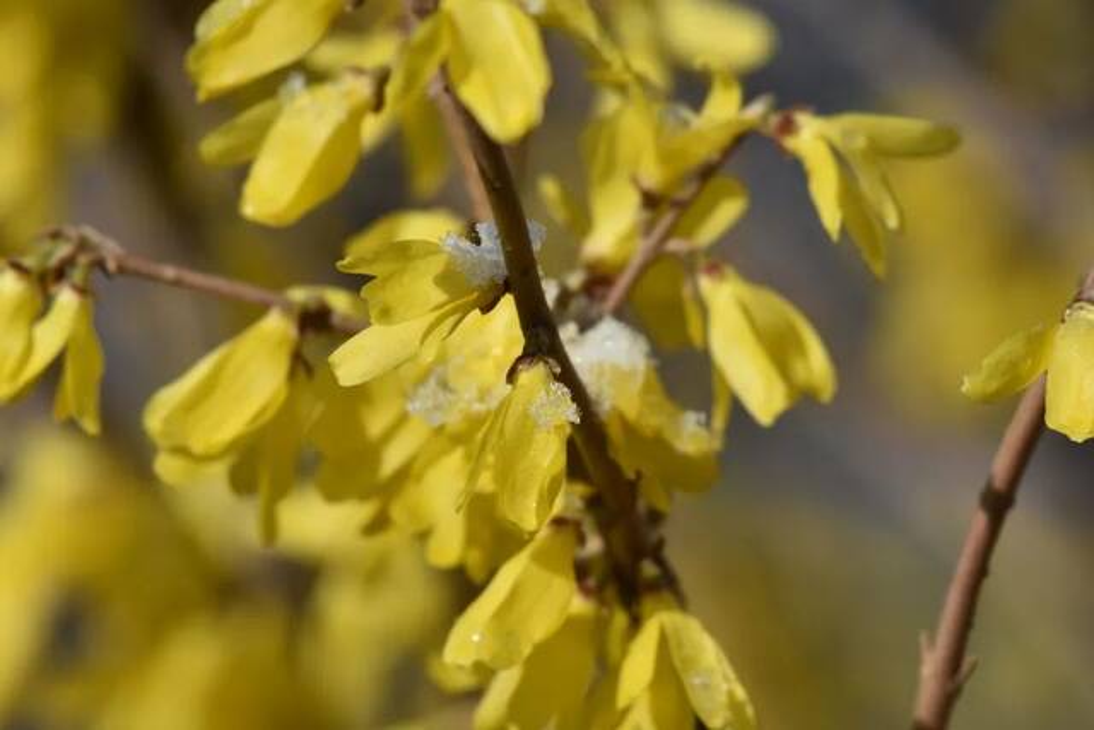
How wide does the forsythia blossom seen at (860, 171) measure? Give it in cm. A rough figure will do. Spell it out. Two centimetres.
In terms of distance to the camera, which is greater: the yellow petal seen at (616, 180) or the yellow flower seen at (419, 296)? The yellow petal.
What's the camera's distance to the brown branch seen at (551, 344)? Give it in cm. A rough figure will do. Spell it out. Thirty-one centimetres.
In the actual world, the forsythia blossom seen at (860, 171) is how far from the yellow petal seen at (616, 180)? Give it in cm. A rough figure will do. Spell it out. Four centimetres.
Need depth of the woody stem seen at (187, 277) from the camera. Give it in cm. A rough figure will do. Spell it out. Thirty-five centimetres.
What is the maximum extent of the yellow flower seen at (419, 296)? Give it in cm. A rough figure will do. Spell it out. Three centimetres.
